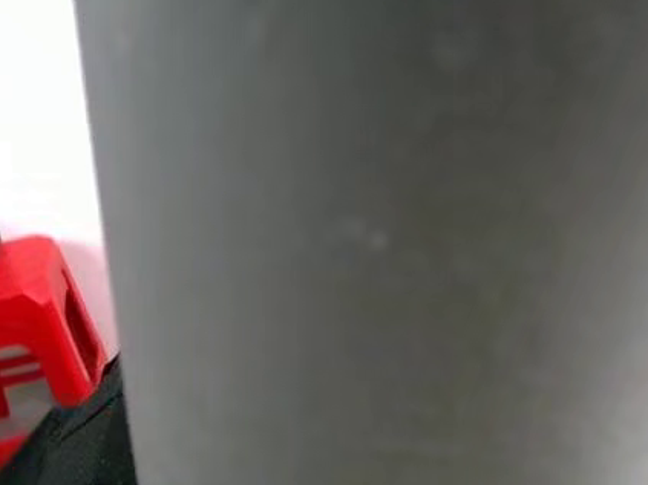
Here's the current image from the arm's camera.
Is the gap between the camera and the leg at (x=411, y=231) smaller than 8 cm?
Yes
What distance separates point (x=195, y=228) from the camera in centimeters?
4.6 cm
Looking at this photo, what's the depth of point (x=602, y=273) in centimeters?
4.7 cm
What depth would a depth sensor at the camera report for point (x=291, y=202) in centimeters?
4.3 cm
Would you say point (x=285, y=231) or point (x=63, y=461) is farther from the camera?
Point (x=63, y=461)
Length of the straight line joining point (x=517, y=115) and point (x=602, y=273) in centimeters?
1.4 cm
Straight-line distance, point (x=206, y=349) to the leg at (x=411, y=231) in centimeters?
2.0 cm
